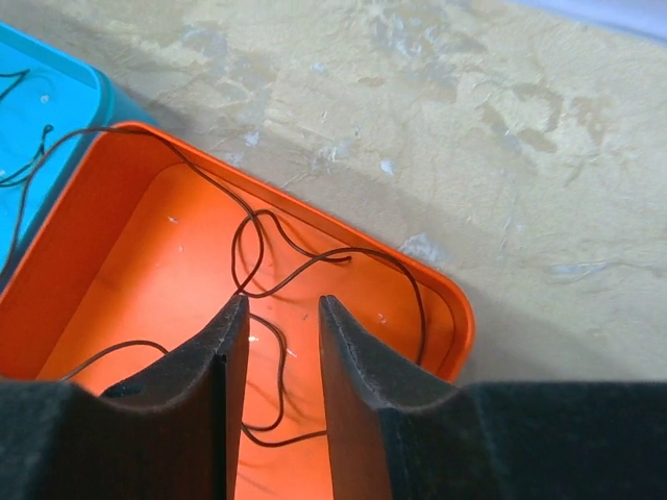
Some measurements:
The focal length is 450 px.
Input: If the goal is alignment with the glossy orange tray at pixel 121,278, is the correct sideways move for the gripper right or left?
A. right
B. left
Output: B.
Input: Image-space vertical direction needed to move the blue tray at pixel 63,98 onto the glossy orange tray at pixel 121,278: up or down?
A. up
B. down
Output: B.
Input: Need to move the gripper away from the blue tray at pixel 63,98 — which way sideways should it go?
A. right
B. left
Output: A.
